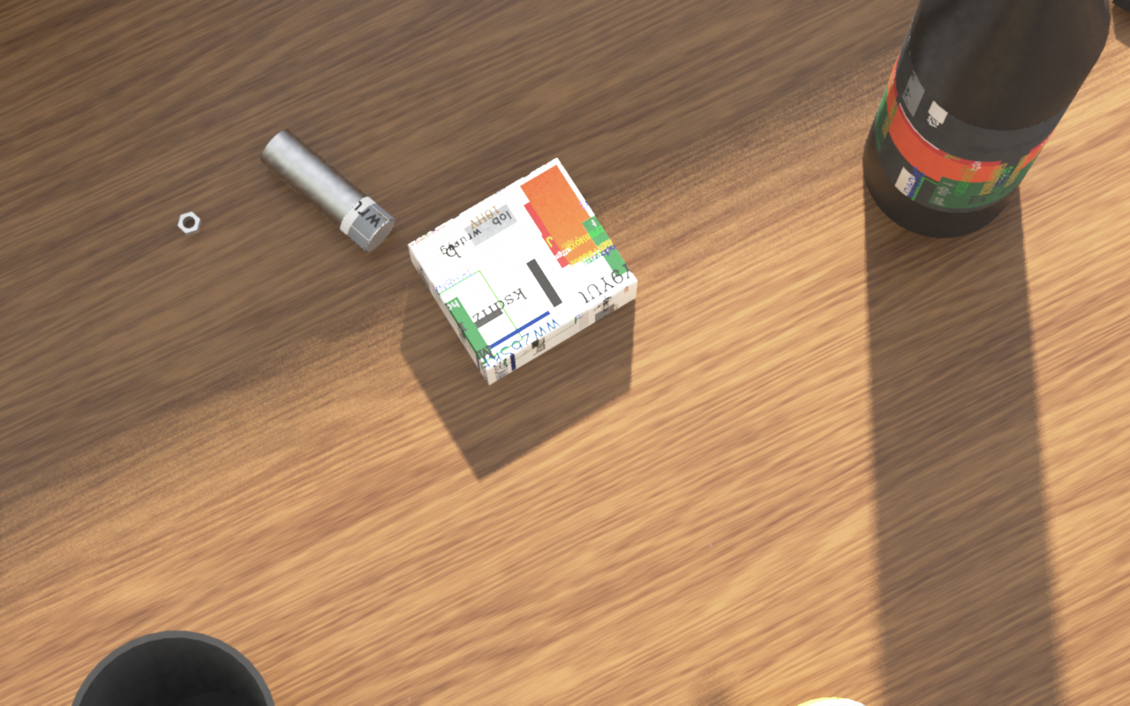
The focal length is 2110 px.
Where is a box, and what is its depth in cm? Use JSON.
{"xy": [523, 271], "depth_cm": 99.4}
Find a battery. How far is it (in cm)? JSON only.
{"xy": [327, 190], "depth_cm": 101.3}
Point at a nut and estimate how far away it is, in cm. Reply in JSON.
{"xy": [186, 218], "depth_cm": 102.9}
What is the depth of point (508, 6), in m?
1.06
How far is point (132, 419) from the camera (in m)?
1.01
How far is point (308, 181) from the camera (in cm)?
101.5
